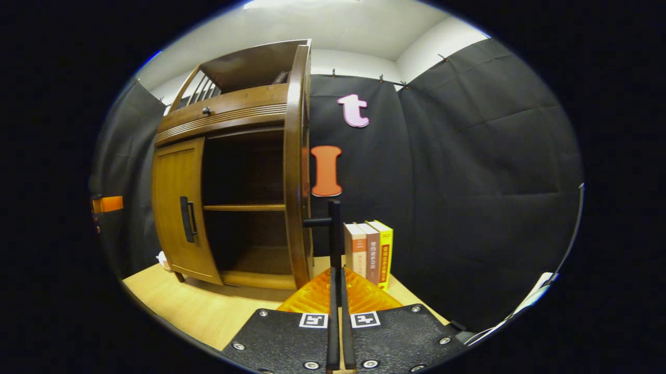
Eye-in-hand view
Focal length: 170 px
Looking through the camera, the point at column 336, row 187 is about 103.8 centimeters away.
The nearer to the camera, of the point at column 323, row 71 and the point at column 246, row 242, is the point at column 246, row 242.
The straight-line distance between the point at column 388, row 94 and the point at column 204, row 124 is 134.4 centimeters.
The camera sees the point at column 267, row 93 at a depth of 39.5 centimeters.
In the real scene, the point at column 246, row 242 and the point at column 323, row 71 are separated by 166.0 centimeters, point to point.
